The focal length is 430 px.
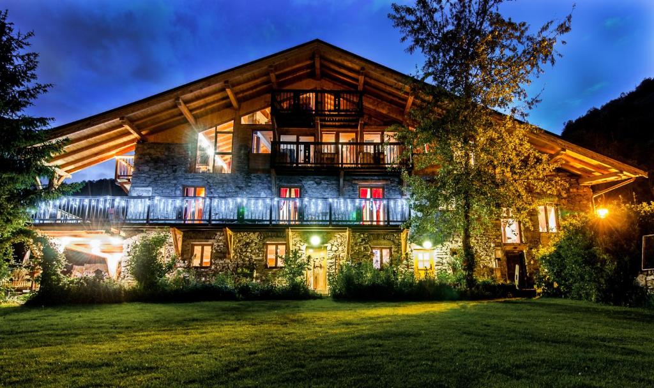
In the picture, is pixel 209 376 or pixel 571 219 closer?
pixel 209 376

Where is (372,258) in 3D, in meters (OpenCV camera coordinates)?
(1.78, 2.54, 17.17)

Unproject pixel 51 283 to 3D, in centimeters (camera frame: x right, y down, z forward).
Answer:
(-777, 251, 1223)

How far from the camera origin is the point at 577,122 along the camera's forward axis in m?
40.3

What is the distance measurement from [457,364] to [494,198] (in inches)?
340

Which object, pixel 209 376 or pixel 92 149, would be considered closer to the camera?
pixel 209 376

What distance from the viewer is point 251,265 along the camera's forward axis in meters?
16.9

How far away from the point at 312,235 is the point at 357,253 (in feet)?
6.29

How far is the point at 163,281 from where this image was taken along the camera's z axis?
1312 cm

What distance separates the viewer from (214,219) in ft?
55.0

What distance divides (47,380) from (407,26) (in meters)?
14.4

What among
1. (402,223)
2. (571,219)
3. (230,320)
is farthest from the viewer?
(402,223)

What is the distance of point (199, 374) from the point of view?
5.38 metres

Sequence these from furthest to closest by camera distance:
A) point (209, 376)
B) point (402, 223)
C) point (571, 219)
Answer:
point (402, 223) → point (571, 219) → point (209, 376)

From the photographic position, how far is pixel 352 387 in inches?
195

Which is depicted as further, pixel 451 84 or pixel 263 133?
pixel 263 133

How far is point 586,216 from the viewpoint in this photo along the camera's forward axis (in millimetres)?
13281

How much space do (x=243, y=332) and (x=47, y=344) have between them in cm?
309

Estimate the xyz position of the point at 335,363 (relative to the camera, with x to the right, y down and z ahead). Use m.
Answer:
(0.12, 2.27, 5.81)

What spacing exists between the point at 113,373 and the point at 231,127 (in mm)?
14978

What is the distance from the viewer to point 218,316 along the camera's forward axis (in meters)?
9.58

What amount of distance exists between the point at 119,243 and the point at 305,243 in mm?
7246

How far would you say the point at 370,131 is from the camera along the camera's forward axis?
1980 cm
